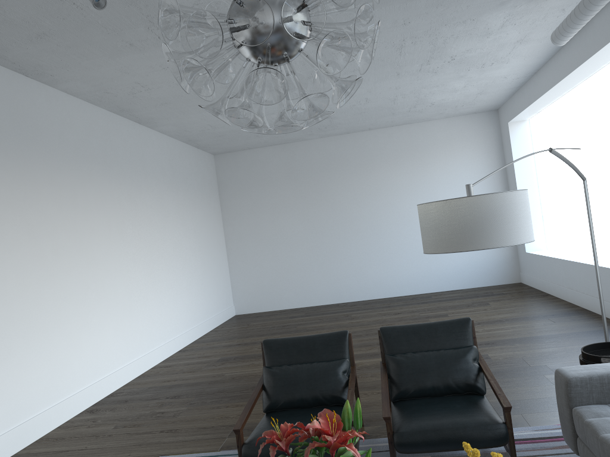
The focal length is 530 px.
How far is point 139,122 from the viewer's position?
7.20m

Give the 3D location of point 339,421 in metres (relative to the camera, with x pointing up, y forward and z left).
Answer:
(-0.50, 1.38, -0.09)

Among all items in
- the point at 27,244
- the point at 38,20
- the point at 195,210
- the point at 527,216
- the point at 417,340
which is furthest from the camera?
the point at 195,210

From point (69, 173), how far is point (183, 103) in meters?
1.77

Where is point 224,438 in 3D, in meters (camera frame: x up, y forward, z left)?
(-1.54, 3.87, 0.59)

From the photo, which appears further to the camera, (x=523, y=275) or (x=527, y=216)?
(x=523, y=275)

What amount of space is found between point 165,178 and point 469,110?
5441mm

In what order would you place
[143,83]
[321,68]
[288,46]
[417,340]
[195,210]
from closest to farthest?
[321,68] → [288,46] → [417,340] → [143,83] → [195,210]

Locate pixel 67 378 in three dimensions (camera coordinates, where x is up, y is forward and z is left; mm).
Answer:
(-1402, 4945, 2228)

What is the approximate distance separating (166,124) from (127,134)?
745mm

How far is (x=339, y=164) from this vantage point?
402 inches

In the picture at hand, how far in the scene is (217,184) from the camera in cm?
1051

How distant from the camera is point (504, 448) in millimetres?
3084

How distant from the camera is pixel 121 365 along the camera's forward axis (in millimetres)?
5957

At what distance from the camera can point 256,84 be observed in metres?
1.18

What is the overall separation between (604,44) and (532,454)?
421cm

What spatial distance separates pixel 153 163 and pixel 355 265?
4.40 m

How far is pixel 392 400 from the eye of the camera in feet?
11.1

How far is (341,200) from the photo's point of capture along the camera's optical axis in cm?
1020

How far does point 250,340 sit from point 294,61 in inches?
157

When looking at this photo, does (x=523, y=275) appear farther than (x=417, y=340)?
Yes

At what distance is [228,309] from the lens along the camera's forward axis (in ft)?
33.1
